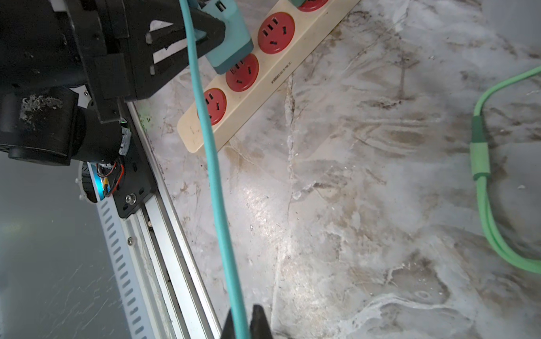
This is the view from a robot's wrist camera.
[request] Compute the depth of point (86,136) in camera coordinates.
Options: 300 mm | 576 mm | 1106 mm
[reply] 300 mm
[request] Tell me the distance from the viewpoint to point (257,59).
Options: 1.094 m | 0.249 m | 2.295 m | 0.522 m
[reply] 0.249 m
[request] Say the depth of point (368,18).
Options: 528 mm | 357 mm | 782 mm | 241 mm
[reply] 241 mm
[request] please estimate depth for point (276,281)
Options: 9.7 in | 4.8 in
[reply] 9.7 in
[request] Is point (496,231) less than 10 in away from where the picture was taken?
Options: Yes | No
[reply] Yes
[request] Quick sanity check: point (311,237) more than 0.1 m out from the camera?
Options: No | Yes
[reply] Yes
